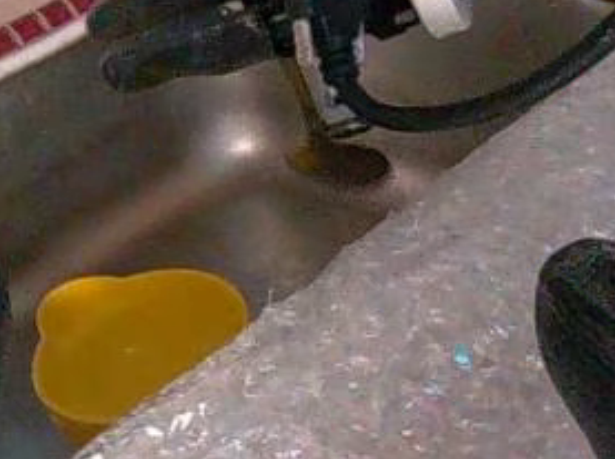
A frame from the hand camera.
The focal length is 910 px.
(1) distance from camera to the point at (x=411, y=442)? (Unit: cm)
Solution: 16.8 cm
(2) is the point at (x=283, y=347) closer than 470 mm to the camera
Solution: Yes
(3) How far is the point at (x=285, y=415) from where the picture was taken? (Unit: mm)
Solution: 176 mm
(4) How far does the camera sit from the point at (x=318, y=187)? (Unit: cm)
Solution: 56.2 cm
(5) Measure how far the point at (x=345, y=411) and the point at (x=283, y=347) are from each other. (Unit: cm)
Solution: 2.2 cm
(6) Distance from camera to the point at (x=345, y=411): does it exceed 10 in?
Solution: No
